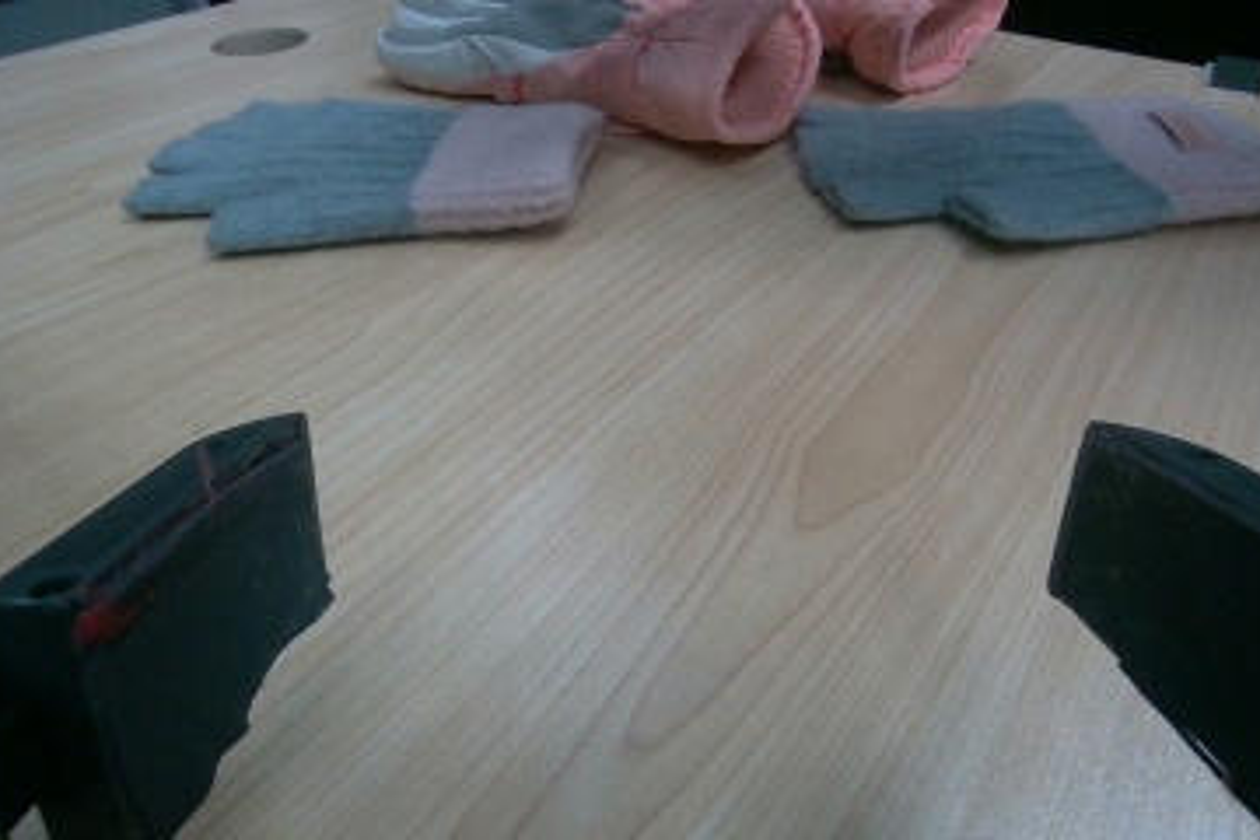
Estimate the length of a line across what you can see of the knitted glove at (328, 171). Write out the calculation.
Actual span ≈ 16.0 cm
Endpoints: (133, 190), (593, 147)
Span in the image = √((593 - 133)² + (190 - 147)²) = 462 px
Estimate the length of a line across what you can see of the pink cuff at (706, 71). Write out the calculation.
Actual span ≈ 11.3 cm
Endpoints: (530, 71), (813, 71)
Span in the image = 813 - 530 = 283 px
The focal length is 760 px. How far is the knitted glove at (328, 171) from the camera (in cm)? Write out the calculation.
Distance from the camera = focal length × actual span / span in the image = 760 × 16.0 / 462 = 26.3 cm
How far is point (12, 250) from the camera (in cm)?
24.6
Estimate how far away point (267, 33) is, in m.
0.419
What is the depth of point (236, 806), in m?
0.118
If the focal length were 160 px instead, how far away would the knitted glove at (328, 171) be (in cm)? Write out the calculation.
Distance from the camera = focal length × actual span / span in the image = 160 × 16.0 / 462 = 5.5 cm
